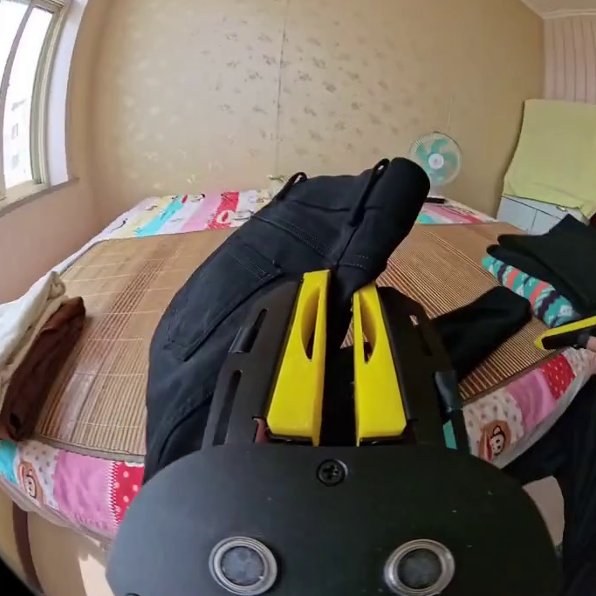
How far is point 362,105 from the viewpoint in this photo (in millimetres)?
1181

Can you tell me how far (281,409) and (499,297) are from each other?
56.0cm

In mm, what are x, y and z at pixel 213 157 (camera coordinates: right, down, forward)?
(-545, -828, 1316)

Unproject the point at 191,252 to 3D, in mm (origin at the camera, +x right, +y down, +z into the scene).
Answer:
(-315, -126, 687)

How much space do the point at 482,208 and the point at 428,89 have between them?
3.429 ft

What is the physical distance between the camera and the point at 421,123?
1.226 m

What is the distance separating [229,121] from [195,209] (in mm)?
603

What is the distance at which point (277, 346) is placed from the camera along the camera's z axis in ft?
0.285

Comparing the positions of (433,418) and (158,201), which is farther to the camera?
(158,201)

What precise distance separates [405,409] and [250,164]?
1.573 meters

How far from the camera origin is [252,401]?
7.1 centimetres

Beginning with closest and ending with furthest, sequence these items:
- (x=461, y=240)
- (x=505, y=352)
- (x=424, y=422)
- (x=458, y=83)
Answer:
1. (x=424, y=422)
2. (x=505, y=352)
3. (x=461, y=240)
4. (x=458, y=83)

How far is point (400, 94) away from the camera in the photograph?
1131 millimetres

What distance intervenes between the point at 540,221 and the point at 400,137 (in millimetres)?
1245

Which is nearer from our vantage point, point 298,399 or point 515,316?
point 298,399

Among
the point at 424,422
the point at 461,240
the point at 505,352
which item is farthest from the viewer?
the point at 461,240

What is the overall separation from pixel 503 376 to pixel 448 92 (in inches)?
73.90

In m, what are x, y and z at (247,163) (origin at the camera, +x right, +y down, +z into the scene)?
(-0.333, -0.798, 1.351)

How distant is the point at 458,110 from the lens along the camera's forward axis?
1152 millimetres

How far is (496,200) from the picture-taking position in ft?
4.902

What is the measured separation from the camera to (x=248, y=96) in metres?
1.135

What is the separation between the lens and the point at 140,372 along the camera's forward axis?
329 mm

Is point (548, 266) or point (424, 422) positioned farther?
point (548, 266)
